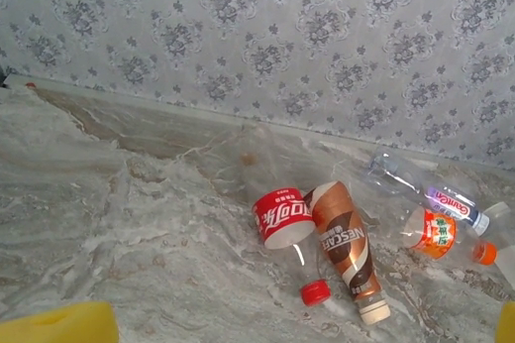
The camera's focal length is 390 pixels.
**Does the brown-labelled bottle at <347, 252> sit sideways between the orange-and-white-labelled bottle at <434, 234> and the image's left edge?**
yes

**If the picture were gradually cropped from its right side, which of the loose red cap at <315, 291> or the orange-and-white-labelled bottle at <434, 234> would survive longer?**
the loose red cap

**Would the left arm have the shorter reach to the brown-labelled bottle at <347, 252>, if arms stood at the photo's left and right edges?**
no

